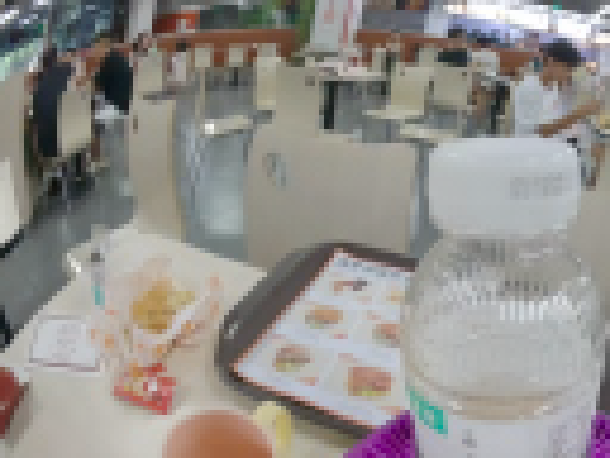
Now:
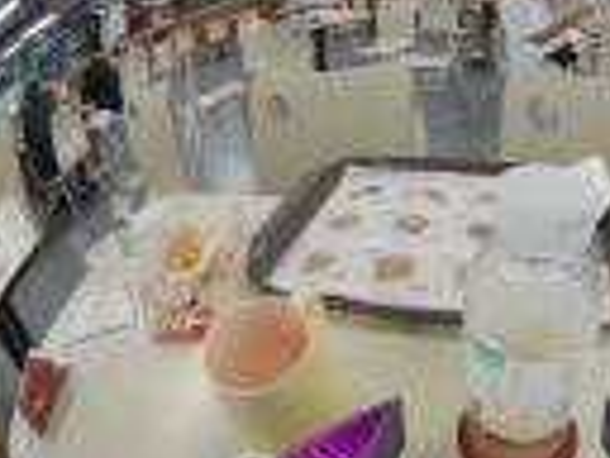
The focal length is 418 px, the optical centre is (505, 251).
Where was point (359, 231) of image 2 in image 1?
[339, 331]
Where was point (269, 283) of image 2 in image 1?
[236, 370]
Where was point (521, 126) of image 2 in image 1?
hidden
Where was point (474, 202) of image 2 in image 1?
hidden
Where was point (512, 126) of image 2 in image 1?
hidden
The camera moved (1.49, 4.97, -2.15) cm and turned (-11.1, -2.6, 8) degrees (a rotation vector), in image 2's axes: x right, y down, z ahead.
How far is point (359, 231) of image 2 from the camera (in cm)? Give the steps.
Same point in image 1: (339, 331)
Lens distortion: too large to triangulate
Depth by eye ≈ 46.7 cm
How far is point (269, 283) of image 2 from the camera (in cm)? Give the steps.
Same point in image 1: (236, 370)
Lens distortion: too large to triangulate
Depth by eye ≈ 38.6 cm
